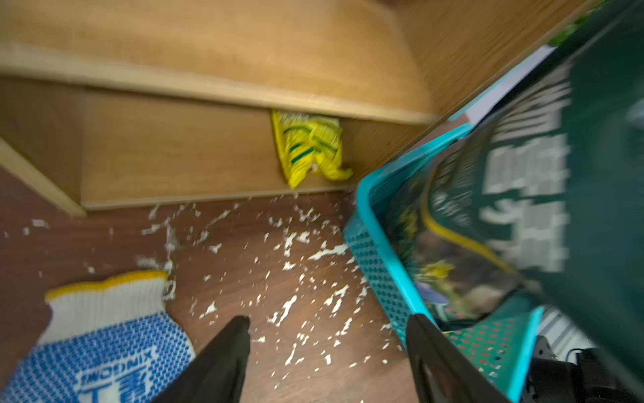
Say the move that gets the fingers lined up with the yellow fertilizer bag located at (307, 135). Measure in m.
0.021 left, 0.026 up
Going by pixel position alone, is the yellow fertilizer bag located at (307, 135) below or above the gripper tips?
Above
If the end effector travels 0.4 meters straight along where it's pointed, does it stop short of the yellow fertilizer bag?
No
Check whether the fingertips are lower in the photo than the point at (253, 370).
No
